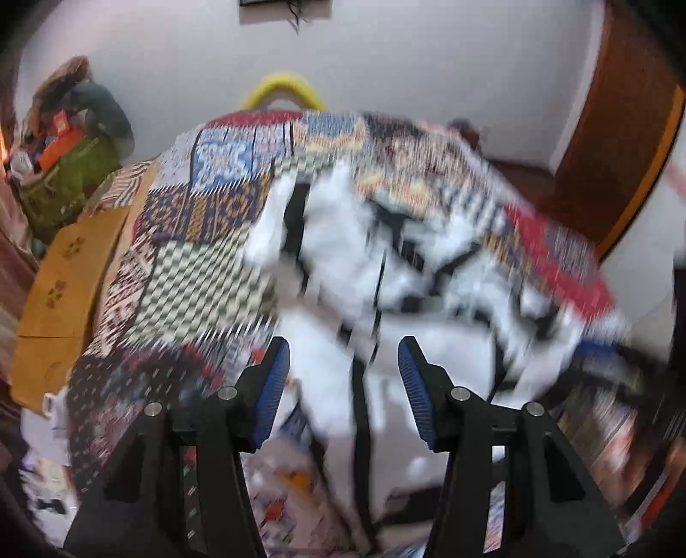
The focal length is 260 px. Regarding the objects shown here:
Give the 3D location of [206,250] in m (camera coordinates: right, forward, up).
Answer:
(-0.218, 0.378, 0.043)

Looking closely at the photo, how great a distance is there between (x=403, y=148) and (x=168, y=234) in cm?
49.4

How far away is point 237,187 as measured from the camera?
431 millimetres

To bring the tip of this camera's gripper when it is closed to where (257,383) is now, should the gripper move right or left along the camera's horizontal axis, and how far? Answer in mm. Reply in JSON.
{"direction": "left", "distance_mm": 30}

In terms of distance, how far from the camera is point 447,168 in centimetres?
48.6

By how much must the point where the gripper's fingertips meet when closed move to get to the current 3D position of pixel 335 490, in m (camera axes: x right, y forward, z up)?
(-0.005, 0.007, -0.112)

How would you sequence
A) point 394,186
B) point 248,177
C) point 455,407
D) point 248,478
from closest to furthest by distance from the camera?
point 455,407 → point 248,478 → point 394,186 → point 248,177

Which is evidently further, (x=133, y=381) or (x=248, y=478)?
(x=133, y=381)

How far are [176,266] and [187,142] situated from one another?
0.32 metres

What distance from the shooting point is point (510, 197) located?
18.40 inches

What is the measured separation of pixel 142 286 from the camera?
314mm

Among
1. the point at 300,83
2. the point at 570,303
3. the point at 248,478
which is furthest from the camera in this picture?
the point at 300,83

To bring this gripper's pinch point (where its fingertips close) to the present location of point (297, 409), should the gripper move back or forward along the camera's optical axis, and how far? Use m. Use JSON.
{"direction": "forward", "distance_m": 0.049}

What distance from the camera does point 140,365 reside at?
21.8 centimetres

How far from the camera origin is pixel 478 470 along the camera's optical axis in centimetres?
4.4

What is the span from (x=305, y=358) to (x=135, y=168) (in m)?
0.88

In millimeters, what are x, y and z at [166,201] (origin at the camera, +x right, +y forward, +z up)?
(-337, 405, 144)

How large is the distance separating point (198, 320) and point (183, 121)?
1.31 m

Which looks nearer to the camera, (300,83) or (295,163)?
(295,163)

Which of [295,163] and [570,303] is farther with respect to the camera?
[295,163]

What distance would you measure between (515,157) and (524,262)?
6.326 feet

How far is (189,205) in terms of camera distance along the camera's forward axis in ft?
1.37

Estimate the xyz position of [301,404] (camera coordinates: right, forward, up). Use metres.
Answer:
(-0.032, 0.180, -0.096)

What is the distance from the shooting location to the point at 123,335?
24.8 centimetres

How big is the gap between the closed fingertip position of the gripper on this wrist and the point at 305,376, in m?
0.08

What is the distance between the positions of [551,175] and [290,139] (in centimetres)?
237.6

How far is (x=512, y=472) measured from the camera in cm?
4.9
